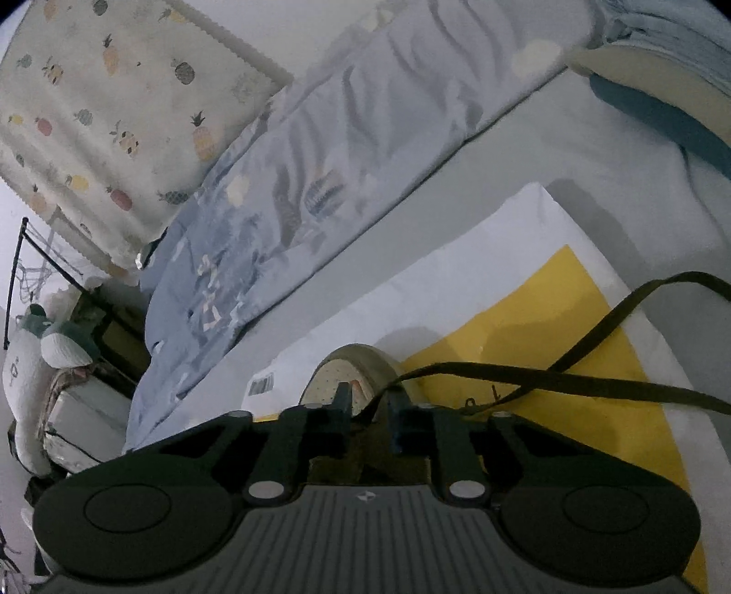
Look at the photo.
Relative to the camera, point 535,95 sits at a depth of 14.0 inches.
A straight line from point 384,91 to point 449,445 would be 25.6 inches long.
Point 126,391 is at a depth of 45.4 inches.
